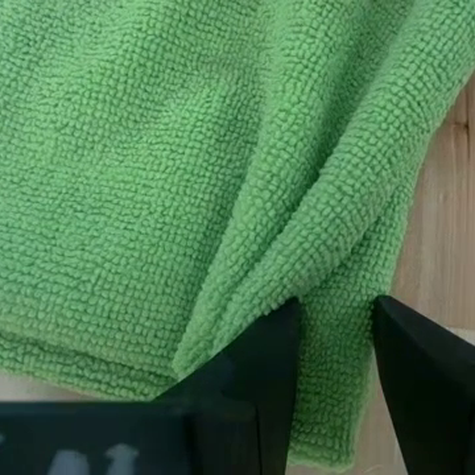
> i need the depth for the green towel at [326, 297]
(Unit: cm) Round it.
About 11 centimetres.
